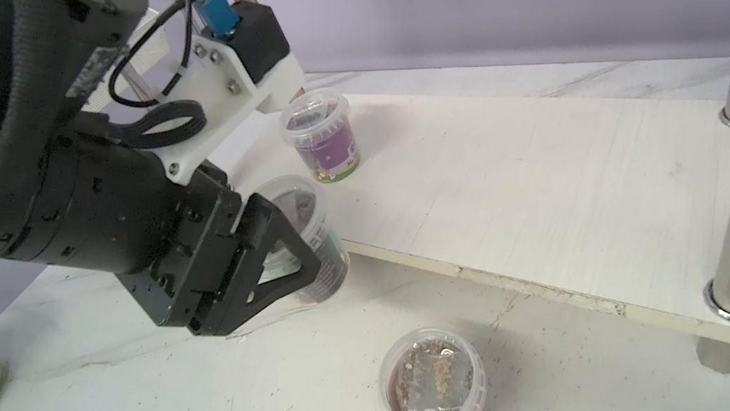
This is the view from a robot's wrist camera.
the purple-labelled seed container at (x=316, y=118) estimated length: 8.7cm
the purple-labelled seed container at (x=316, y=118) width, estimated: 5.7cm
